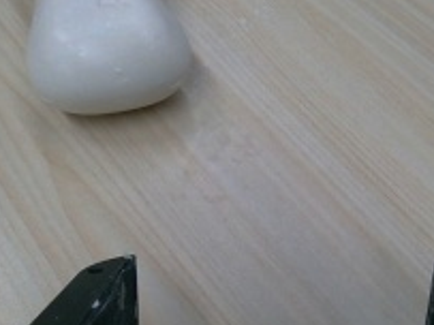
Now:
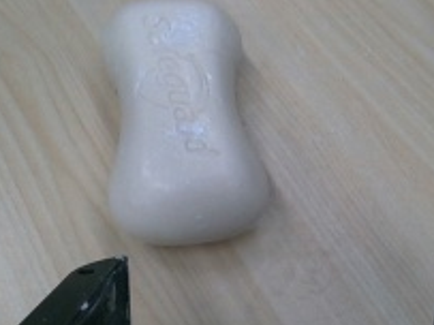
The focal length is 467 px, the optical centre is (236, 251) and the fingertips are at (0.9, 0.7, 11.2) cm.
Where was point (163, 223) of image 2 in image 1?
[80, 79]
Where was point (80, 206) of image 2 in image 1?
[4, 96]
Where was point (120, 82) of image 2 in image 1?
out of view
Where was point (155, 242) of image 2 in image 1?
[76, 109]
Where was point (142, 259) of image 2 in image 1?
[69, 136]
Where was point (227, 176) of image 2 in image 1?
[141, 26]
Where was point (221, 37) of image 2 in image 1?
out of view
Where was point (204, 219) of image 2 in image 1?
[123, 72]
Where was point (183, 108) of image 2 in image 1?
out of view
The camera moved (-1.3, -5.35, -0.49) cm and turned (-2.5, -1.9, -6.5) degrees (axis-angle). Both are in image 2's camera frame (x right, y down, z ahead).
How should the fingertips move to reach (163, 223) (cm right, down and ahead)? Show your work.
In image 1: (80, 79)
Lens distortion: small
Corrected for the turn = (80, 79) rotated by (2.5, 1.9, 6.5) degrees = (116, 41)
Parallax in y = 41 − 223 = -182 px
Pixels from centre = 41 − 251 = -210 px
Depth = (focal length × move down − pixels from centre × move ahead) / parallax = (467 × (-5.35) − (-210) × (-0.49)) / (-182) = (-2498.45 − 102.9) / (-182) = -2601.35 / (-182) = 14.3 cm
Right of the camera = (x − centre x) × depth / focal length = (163 − 236) × 14.3 / 467 = -2.2 cm
Down from the camera = (y − centre y) × depth / focal length = (223 − 251) × 14.3 / 467 = -0.9 cm
Offset = (right, down, depth) − fingertips = (-2.2, -0.9, 14.3) − (0.9, 0.7, 11.2) = (-3.1, -1.6, 3.1) cm
Between the fingers? no
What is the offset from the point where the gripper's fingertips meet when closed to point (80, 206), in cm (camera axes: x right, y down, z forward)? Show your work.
In image 1: (4, 96)
Lens distortion: small
Corrected for the turn = (4, 96) rotated by (2.5, 1.9, 6.5) degrees = (39, 51)
Parallax in y = 51 − 206 = -155 px
Pixels from centre = 51 − 251 = -200 px
Depth = (focal length × move down − pixels from centre × move ahead) / parallax = (467 × (-5.35) − (-200) × (-0.49)) / (-155) = (-2498.45 − 98) / (-155) = -2596.45 / (-155) = 16.8 cm
Right of the camera = (x − centre x) × depth / focal length = (80 − 236) × 16.8 / 467 = -5.6 cm
Down from the camera = (y − centre y) × depth / focal length = (206 − 251) × 16.8 / 467 = -1.6 cm
Offset = (right, down, depth) − fingertips = (-5.6, -1.6, 16.8) − (0.9, 0.7, 11.2) = (-6.5, -2.3, 5.6) cm
Between the fingers? no
